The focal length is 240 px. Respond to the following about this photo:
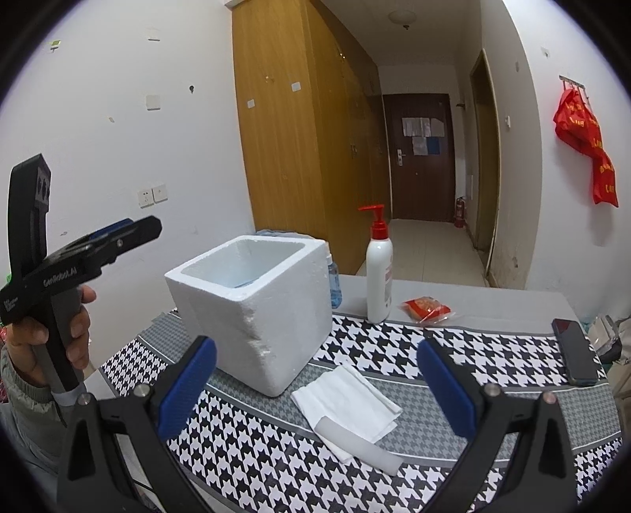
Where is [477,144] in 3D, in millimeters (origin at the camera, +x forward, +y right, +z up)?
(1955, 1780, 1369)

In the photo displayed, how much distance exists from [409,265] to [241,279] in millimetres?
2098

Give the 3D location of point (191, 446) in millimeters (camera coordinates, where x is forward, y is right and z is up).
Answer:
(210, -157, -222)

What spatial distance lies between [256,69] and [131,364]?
1745 mm

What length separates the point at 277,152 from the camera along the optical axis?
4.673ft

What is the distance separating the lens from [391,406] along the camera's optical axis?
245 mm

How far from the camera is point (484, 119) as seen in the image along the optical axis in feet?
5.546

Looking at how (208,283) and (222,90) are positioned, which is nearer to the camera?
(208,283)

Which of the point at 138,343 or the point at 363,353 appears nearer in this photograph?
the point at 363,353

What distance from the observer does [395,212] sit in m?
3.701

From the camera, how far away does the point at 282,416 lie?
25.9cm

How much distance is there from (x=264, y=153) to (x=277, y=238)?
4.355 feet

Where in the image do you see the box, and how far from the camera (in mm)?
(256,308), 233 mm

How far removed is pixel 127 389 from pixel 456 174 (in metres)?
3.993

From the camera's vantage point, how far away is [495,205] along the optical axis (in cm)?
203.6

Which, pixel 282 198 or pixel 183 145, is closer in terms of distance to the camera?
pixel 183 145

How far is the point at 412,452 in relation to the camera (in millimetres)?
189

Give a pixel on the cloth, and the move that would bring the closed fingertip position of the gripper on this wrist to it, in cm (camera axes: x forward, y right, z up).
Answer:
(344,401), offset (13.6, 3.4, -12.7)

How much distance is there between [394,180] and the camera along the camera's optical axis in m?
3.483

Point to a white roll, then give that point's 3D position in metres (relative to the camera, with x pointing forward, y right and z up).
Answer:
(354, 442), at (0.208, 0.041, -0.187)
